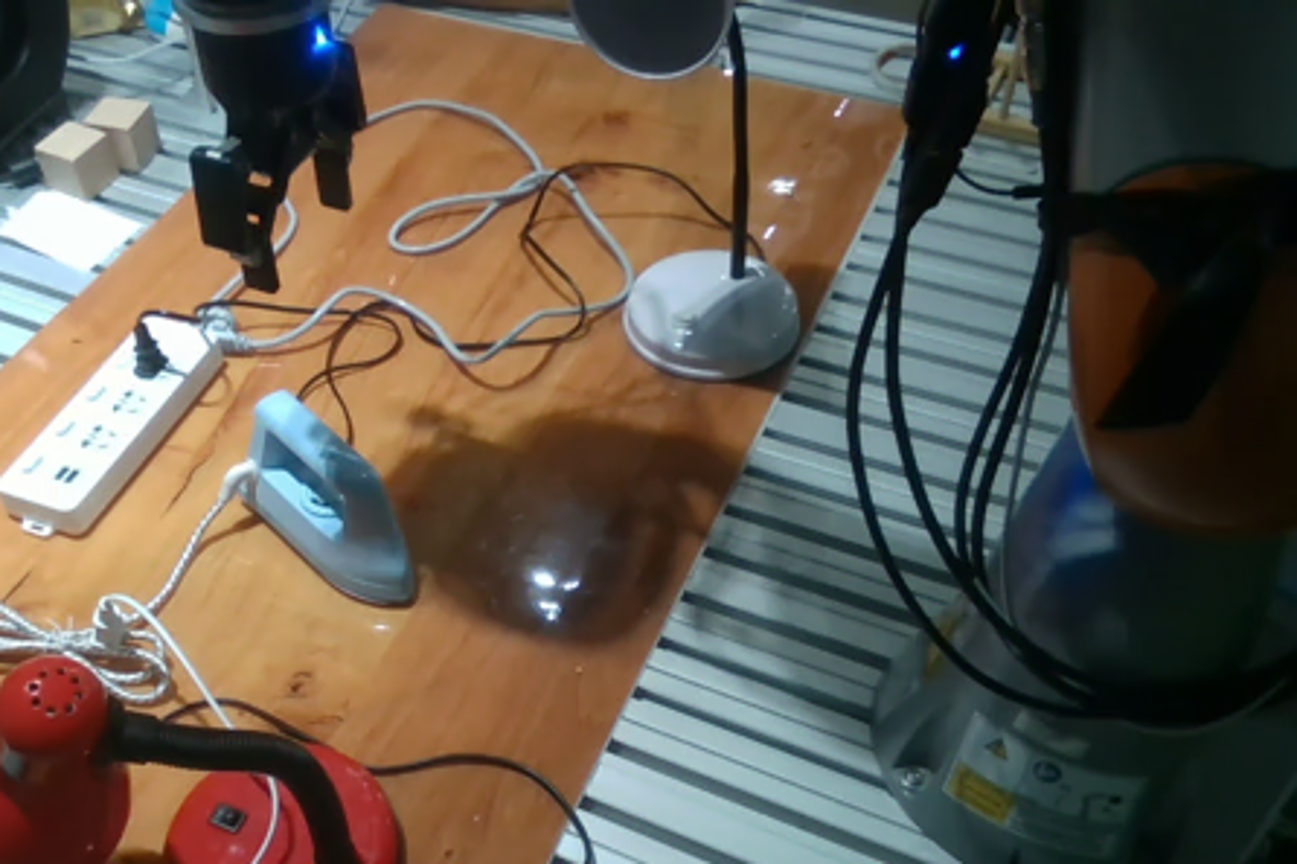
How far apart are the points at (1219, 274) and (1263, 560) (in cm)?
11.8
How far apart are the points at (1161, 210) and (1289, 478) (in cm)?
10.9
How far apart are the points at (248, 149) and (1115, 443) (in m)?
0.470
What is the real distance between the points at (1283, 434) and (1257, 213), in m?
0.080
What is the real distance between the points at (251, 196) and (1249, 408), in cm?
51.8
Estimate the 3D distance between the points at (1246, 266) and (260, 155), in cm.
49.4
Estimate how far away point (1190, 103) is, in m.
0.463
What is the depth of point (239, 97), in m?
0.724
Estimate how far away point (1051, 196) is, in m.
0.526
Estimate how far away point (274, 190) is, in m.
0.761
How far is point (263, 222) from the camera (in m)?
0.769
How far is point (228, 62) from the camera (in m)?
0.711
